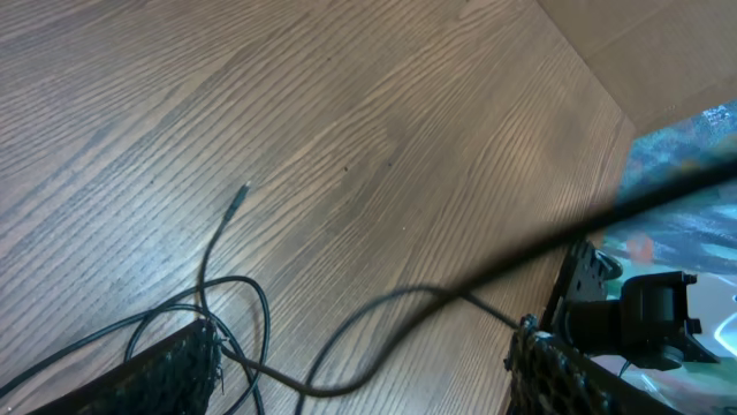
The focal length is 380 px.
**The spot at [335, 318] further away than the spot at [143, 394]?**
Yes

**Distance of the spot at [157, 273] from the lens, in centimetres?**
30

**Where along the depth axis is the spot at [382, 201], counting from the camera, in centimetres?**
42

